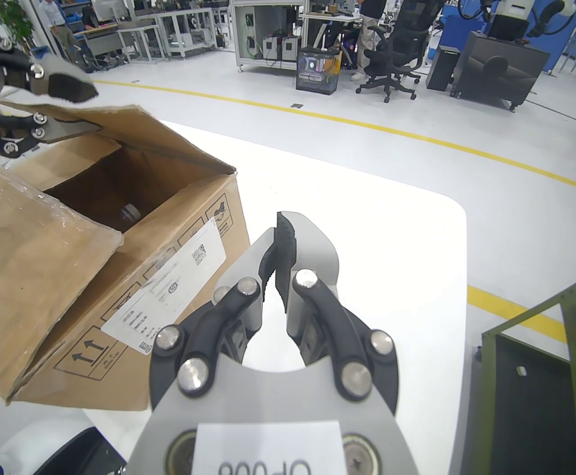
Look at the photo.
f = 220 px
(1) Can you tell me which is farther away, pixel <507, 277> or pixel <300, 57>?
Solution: pixel <300, 57>
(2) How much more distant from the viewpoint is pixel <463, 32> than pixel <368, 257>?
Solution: about 2.44 m
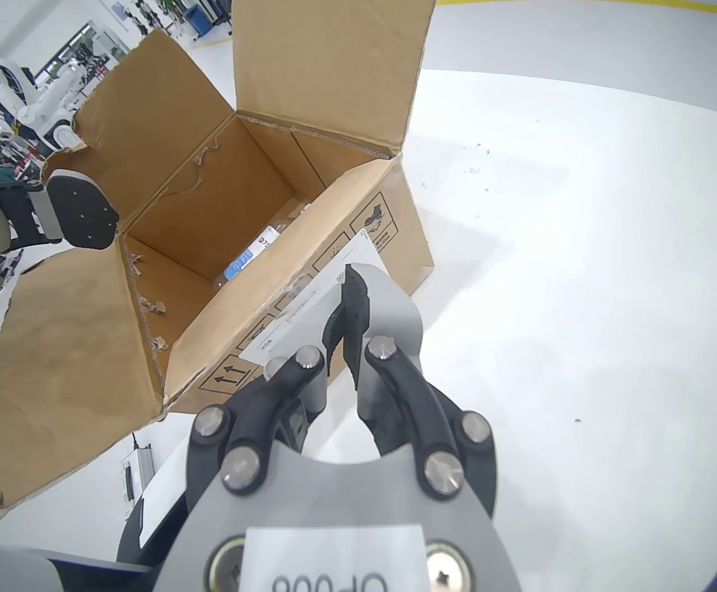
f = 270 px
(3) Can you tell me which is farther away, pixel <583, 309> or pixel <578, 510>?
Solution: pixel <583, 309>
